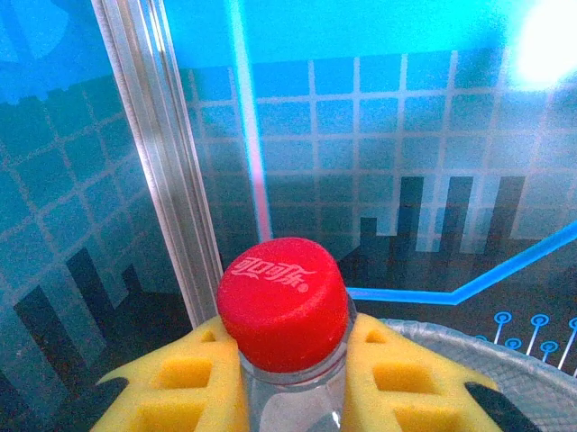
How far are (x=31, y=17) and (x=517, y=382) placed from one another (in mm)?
331

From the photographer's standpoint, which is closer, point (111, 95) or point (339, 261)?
point (111, 95)

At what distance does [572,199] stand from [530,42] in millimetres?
145

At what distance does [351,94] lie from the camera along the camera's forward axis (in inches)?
11.74

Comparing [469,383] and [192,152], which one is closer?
[469,383]

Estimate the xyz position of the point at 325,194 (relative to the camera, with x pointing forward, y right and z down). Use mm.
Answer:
(350, 36, -21)

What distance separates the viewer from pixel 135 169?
31.2 cm

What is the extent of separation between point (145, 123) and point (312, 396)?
289 millimetres

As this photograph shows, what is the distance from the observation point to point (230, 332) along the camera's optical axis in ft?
0.259

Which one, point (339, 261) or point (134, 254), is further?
point (339, 261)

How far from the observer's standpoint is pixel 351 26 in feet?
0.895

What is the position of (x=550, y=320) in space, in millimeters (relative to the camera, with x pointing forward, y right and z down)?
(377, 284, 115)

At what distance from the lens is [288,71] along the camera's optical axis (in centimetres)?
29.8

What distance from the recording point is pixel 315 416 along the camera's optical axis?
8.3cm

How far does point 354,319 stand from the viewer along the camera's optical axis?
8.8 cm

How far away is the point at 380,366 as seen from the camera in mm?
69

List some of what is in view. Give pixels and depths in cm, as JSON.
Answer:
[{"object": "red-capped bottle", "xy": [282, 301], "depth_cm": 7.5}]

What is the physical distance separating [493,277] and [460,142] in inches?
6.16
